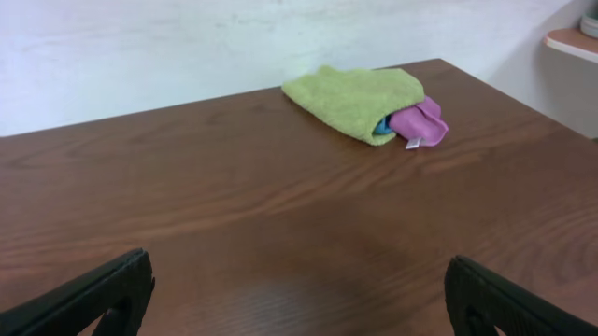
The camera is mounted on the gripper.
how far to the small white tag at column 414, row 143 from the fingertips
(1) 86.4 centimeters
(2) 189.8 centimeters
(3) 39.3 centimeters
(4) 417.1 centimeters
(3)
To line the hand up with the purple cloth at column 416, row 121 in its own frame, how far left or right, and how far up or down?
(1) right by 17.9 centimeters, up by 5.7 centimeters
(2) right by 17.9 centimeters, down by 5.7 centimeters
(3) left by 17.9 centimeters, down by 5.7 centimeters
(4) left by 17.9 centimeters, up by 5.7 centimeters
(2)
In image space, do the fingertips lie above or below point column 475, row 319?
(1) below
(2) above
(2)
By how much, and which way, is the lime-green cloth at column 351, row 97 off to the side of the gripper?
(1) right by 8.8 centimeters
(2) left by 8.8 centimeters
(1)
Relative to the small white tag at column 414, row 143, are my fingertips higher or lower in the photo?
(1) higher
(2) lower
(2)
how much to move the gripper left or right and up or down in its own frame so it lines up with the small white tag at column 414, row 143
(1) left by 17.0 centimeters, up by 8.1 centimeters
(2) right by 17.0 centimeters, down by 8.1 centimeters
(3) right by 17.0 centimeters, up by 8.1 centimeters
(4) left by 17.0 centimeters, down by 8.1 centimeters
(2)
